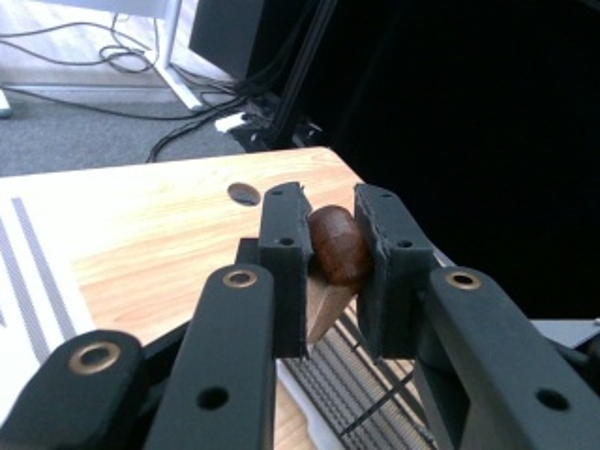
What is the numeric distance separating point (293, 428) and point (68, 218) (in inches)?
12.56

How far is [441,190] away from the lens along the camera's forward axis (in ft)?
4.788

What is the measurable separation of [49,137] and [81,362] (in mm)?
1657

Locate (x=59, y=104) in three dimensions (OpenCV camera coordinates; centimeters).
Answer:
(-94.4, -47.4, 158.9)

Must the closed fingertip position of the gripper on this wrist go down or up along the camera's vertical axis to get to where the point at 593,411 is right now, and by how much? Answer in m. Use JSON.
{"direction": "down", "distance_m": 0.020}

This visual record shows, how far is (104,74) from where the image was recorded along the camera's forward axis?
1856 mm

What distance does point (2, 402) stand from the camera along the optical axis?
0.902 feet

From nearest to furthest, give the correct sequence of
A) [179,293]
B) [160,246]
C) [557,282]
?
[179,293], [160,246], [557,282]

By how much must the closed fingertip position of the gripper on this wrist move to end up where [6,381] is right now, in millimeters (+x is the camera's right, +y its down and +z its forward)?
(-215, 107, 171)

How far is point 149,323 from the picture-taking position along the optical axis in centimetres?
39.0

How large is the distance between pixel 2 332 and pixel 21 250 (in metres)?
0.118

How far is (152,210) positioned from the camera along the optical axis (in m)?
0.496

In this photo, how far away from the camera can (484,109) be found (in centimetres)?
128.7

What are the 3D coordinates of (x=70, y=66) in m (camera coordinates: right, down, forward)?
(-1.020, -0.704, 1.800)

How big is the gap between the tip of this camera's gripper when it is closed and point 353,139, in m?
1.694

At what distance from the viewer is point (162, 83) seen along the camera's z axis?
199.1 cm

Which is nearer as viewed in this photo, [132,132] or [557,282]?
[557,282]

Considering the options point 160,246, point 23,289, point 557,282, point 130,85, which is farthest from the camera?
point 130,85

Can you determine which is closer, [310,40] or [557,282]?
[557,282]

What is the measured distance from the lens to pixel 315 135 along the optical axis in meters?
1.963

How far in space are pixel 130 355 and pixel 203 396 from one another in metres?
0.015

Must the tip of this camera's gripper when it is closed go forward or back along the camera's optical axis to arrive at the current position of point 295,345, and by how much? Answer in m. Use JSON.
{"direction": "back", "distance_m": 0.024}

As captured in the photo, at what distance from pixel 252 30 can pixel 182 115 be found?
493 millimetres

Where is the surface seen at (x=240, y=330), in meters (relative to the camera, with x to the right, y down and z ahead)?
(-0.009, 0.016, 0.062)

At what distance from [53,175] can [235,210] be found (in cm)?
21.9

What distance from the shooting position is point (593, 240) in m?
1.142

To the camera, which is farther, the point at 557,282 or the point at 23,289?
the point at 557,282
